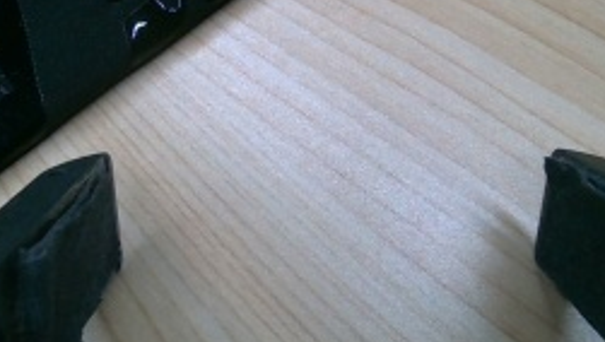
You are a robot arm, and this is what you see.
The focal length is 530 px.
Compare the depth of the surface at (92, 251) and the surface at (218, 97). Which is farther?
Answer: the surface at (218, 97)
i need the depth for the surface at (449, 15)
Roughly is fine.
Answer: approx. 134 mm
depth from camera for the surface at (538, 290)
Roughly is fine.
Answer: approx. 107 mm
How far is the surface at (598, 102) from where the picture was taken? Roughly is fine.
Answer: approx. 124 mm
